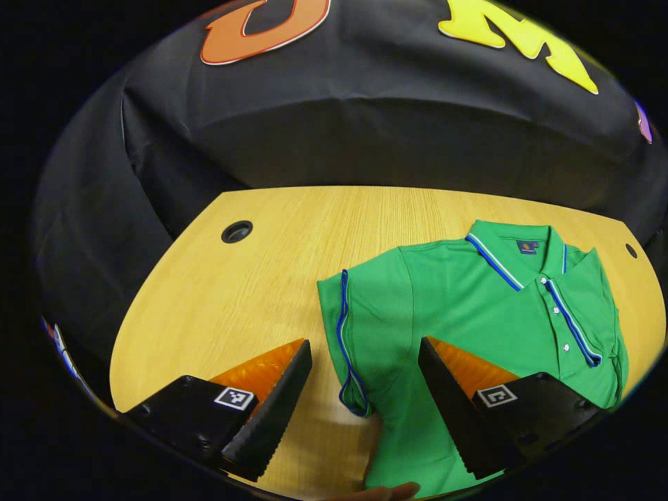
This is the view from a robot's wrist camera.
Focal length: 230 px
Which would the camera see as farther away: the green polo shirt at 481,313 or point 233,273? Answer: point 233,273
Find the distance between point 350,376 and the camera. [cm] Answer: 15.1cm
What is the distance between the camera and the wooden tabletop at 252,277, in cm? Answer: 24.5cm
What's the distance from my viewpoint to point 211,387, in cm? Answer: 7.1cm
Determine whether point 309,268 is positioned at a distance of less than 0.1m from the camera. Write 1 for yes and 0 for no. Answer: 0
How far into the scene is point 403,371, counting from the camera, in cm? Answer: 14.7cm
